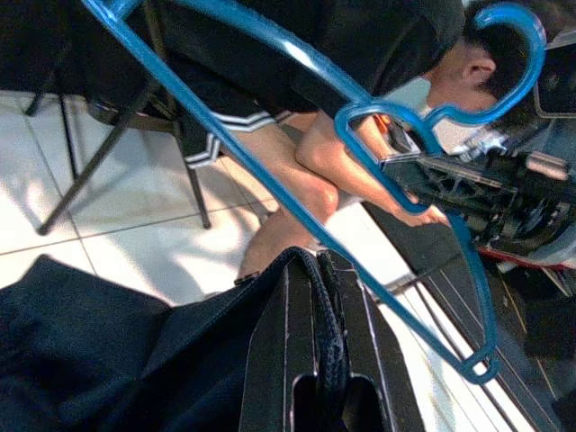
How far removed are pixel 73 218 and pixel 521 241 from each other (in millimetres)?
983

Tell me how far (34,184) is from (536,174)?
1.035 metres

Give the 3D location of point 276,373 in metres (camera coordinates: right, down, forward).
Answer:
(-0.003, 0.028, 0.066)

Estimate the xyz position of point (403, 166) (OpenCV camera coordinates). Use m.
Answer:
(0.054, -0.024, 0.178)

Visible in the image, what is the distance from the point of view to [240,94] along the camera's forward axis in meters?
0.745

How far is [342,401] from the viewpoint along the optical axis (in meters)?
0.068

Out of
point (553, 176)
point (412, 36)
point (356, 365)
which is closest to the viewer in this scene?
point (356, 365)

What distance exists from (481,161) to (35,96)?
1155 millimetres

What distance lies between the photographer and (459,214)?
19.1 cm

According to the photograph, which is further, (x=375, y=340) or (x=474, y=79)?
(x=474, y=79)

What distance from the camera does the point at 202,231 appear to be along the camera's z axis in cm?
108.7

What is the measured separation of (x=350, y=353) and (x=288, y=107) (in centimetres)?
73.8

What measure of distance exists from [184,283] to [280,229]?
30.4cm

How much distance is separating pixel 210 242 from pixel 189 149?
0.334 meters

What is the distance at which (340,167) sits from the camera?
2.428 feet

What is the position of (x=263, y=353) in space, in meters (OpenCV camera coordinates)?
(-0.006, 0.027, 0.071)

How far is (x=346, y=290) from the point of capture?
3.33 inches

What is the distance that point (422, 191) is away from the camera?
0.183 m

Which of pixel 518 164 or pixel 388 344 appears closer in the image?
pixel 388 344

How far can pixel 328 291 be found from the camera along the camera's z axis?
8.6cm

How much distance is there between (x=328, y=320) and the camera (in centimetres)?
7.7

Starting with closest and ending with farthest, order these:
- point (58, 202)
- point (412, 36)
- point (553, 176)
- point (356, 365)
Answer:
point (356, 365) < point (553, 176) < point (412, 36) < point (58, 202)

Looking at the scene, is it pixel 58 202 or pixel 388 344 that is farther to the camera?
pixel 58 202
